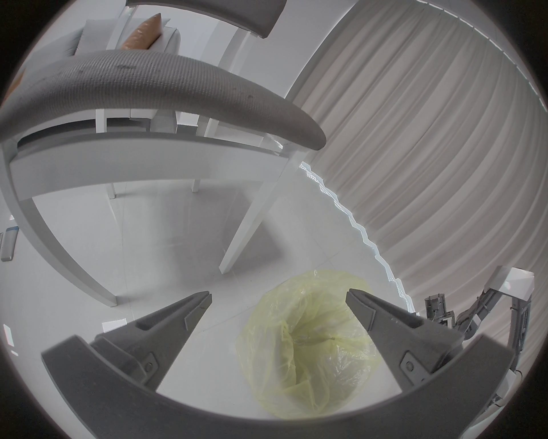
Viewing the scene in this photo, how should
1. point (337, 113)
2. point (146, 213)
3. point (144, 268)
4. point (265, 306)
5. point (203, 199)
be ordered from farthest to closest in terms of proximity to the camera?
1. point (337, 113)
2. point (203, 199)
3. point (146, 213)
4. point (144, 268)
5. point (265, 306)

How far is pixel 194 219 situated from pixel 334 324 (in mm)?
541

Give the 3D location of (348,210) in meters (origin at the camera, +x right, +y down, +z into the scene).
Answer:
(0.682, -0.099, 1.301)

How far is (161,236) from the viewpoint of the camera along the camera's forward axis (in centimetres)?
39.8

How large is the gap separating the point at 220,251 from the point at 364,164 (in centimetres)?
131.7

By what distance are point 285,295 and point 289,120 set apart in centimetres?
21.8

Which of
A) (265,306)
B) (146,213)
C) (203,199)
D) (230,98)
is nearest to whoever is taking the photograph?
(230,98)

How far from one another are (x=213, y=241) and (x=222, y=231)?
0.059 meters

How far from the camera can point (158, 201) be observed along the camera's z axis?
459 millimetres

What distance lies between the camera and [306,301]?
0.750 ft

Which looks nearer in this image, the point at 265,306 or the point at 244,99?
the point at 244,99

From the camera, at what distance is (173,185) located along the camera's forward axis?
541 millimetres

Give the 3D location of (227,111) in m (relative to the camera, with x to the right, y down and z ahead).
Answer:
(-0.032, -0.074, 0.083)

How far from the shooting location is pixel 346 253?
0.865 metres

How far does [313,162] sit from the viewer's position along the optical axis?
1.459 m

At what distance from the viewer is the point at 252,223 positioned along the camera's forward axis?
0.897 feet

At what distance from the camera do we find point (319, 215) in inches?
39.14

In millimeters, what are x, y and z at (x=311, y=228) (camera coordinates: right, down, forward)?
(211, 41, 846)

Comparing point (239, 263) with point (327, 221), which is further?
point (327, 221)

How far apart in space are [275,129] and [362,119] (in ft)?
4.872

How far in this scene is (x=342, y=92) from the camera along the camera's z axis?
1.095m

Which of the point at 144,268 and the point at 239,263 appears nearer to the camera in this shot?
the point at 144,268

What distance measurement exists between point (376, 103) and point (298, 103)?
2.905 ft
